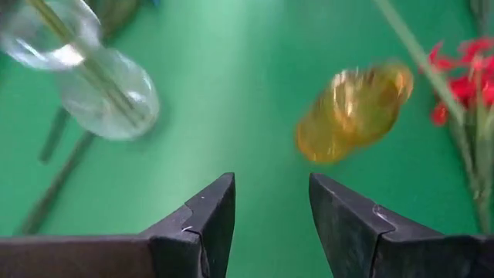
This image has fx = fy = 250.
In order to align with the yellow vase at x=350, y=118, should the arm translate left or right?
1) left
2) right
2
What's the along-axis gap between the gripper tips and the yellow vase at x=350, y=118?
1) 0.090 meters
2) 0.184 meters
1
